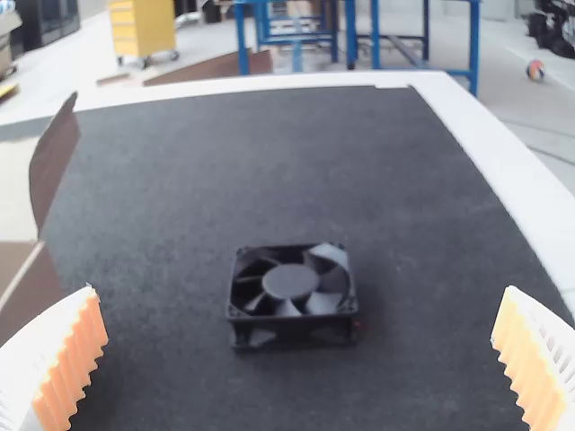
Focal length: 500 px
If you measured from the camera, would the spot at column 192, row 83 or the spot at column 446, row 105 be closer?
The spot at column 446, row 105 sits closer.
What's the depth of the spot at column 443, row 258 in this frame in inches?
Roughly 17.3 inches.
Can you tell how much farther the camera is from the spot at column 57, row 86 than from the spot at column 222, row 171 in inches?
It's 161.1 inches farther away.
